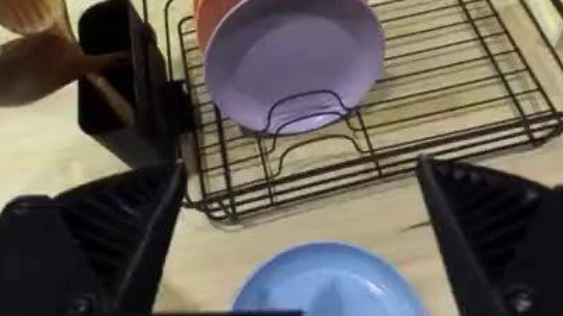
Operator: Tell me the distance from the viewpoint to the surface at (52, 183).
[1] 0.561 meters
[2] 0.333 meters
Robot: 1
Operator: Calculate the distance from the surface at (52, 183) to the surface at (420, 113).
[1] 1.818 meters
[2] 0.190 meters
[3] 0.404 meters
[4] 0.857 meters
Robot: 3
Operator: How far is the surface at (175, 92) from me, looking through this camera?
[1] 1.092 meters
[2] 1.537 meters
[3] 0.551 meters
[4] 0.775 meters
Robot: 3
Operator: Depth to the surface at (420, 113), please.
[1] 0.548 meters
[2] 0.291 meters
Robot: 1
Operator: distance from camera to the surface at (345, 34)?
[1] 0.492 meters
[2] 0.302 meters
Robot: 1
